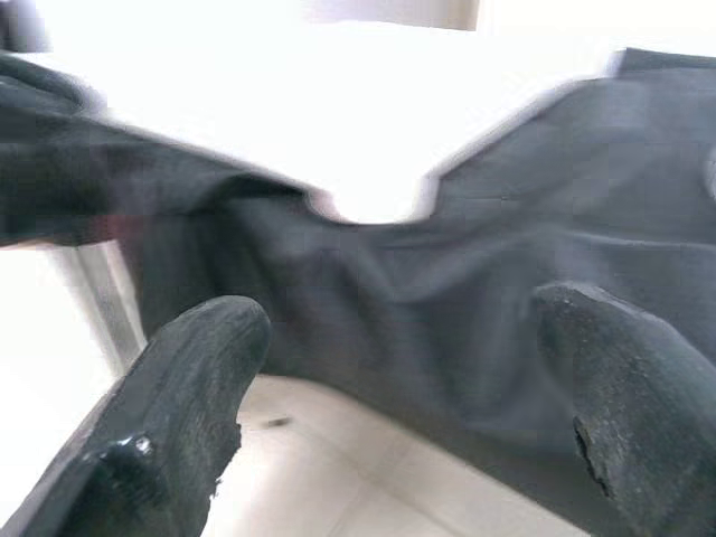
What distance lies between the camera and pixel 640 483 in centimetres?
6.8

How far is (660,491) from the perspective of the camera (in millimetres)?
65

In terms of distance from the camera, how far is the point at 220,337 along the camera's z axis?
3.11 inches

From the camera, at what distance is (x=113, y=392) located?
6.7cm

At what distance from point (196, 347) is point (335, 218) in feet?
0.559

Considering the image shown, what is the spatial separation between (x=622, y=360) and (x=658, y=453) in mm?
14

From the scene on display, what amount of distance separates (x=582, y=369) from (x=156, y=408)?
0.072 metres

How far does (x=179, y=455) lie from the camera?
0.064 m

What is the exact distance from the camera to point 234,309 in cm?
8.8

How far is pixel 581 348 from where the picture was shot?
82 millimetres

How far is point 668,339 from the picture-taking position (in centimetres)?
7.0

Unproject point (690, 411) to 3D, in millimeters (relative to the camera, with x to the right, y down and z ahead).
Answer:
(44, 20, 60)

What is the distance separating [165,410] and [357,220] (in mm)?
177

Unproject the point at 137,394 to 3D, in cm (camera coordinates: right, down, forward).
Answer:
(-3.1, 1.9, 6.4)

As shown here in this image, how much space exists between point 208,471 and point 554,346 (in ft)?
0.232

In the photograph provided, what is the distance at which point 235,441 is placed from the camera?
0.280 feet

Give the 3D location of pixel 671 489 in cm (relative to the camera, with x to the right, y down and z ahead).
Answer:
(4.4, 3.2, 6.3)
